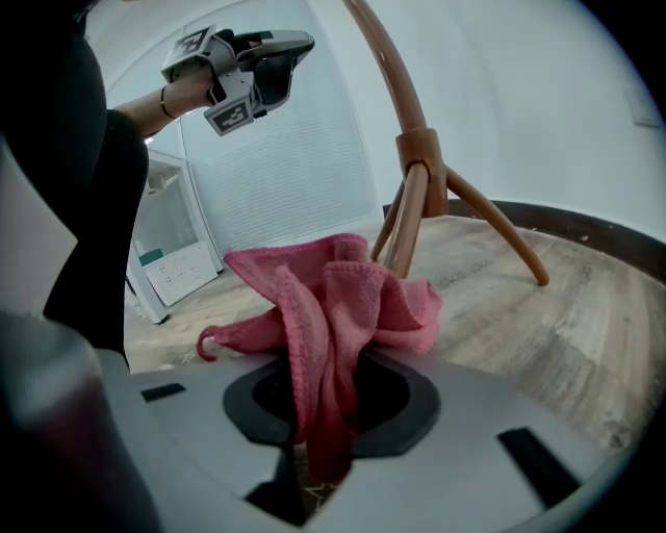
Query: From the camera's point of view, which is nearer: the pink cloth at <330, 297> or the spot at pixel <455, 191>?
Result: the pink cloth at <330, 297>
Query: checking depth order, the spot at pixel <408, 142> or the spot at pixel <380, 188> nearer the camera?
Result: the spot at pixel <408, 142>
Query: Camera distance of the spot at pixel <227, 159>, in centimeters?
Result: 70.5 cm
Query: What is the Euclidean distance between the spot at pixel <207, 243> and the spot at pixel <227, 159>, in centimeters?
Result: 50.5 cm
Query: What's the straight distance from the pink cloth at <330, 297> over to the spot at pixel <380, 188>, in centimeters?
Result: 92.5 cm
